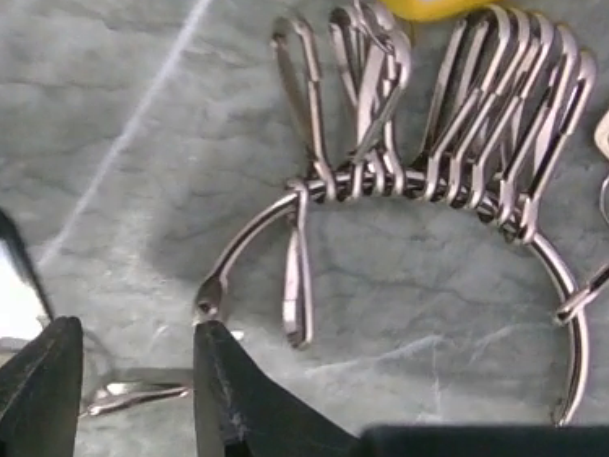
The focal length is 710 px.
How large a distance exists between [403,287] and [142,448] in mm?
82

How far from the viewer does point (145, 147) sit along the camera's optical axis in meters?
0.159

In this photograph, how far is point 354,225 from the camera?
159 mm

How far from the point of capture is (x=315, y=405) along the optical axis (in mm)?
173

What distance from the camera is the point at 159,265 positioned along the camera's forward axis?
167mm

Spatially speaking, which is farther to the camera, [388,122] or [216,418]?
[388,122]

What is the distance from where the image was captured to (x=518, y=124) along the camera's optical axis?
5.79 inches

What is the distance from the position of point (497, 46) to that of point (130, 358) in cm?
11.0

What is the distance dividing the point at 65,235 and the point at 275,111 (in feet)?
0.198

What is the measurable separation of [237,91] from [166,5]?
0.078ft

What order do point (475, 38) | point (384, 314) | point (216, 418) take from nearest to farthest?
point (216, 418), point (475, 38), point (384, 314)

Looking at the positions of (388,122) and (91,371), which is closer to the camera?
(388,122)

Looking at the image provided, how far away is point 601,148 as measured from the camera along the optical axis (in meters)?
0.149

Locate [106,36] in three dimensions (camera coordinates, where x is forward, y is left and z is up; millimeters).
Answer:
(152, 44, 43)

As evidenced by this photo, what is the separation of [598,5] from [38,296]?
5.44 inches

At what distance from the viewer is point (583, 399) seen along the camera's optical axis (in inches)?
6.49

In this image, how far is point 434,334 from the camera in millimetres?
164

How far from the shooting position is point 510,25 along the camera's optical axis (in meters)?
0.141

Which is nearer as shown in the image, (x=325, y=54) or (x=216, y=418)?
(x=216, y=418)

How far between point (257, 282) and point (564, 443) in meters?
0.131

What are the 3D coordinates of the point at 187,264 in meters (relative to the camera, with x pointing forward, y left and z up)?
(0.166, 0.028, -0.009)

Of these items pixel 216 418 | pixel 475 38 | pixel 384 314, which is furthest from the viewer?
pixel 384 314

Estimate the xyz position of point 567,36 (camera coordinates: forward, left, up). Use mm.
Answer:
(143, -47, 35)
